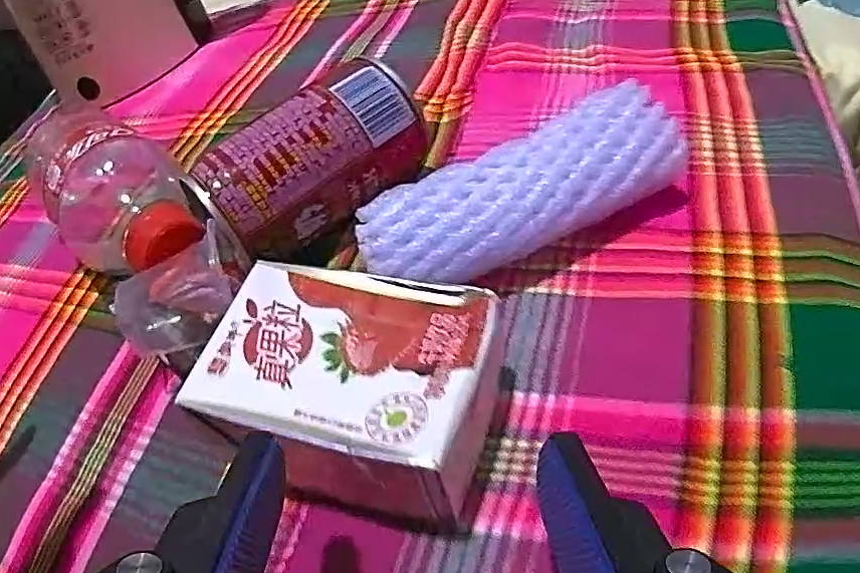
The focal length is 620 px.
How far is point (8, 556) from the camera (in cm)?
17.2
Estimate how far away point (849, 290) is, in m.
0.16
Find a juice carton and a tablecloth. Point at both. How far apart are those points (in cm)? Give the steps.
Juice carton: pixel (355, 378), depth ≈ 14.5 cm
Tablecloth: pixel (621, 253), depth ≈ 19.2 cm
Offset in the image plane ≈ 8.9 cm
Depth offset = 19.2 - 14.5 = 4.7 cm
Distance = sqrt(offset in the image plane^2 + depth offset^2) = sqrt(8.9^2 + 4.7^2) = 10.1 cm
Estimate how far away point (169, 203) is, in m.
0.21
